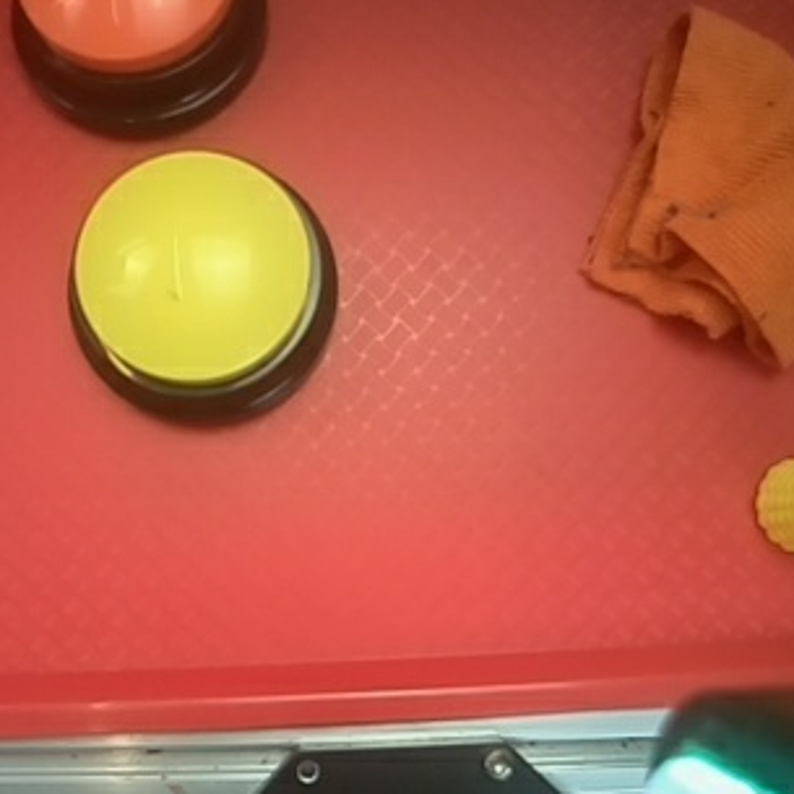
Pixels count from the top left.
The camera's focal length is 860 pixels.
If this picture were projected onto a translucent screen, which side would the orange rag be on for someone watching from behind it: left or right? left
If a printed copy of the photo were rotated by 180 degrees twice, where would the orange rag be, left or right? right
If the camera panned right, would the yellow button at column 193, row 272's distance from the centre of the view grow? yes
